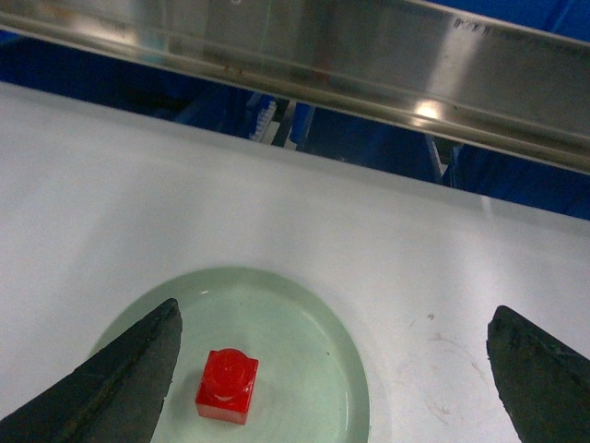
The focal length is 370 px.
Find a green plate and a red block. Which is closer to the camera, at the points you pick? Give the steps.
Green plate: at (310, 397), depth: about 25.3 cm
Red block: at (224, 394), depth: about 20.3 cm
Compare the depths: 20.3 < 25.3
Answer: red block
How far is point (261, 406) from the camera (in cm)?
24.5
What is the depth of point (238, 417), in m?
0.221
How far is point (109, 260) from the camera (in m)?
0.298
